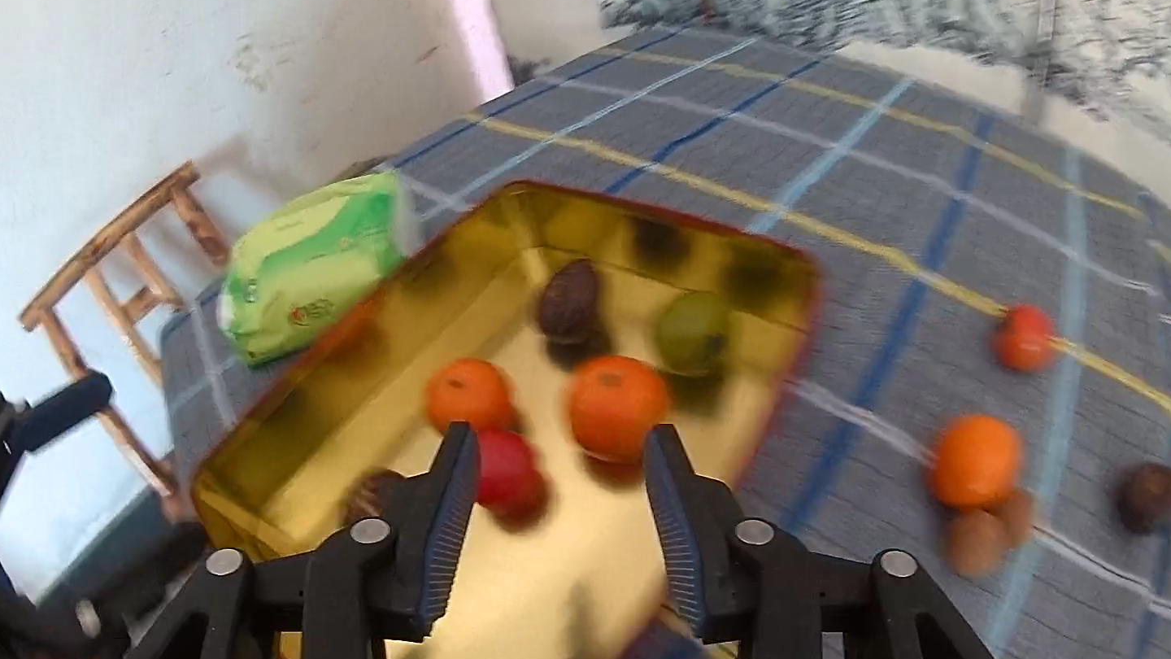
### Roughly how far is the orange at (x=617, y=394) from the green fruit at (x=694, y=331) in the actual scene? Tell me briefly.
About 0.042 m, straight-line.

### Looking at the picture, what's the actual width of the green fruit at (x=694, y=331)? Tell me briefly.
About 0.031 m.

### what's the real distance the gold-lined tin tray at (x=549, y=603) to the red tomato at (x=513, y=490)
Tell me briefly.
Best guess: 0.045 m.

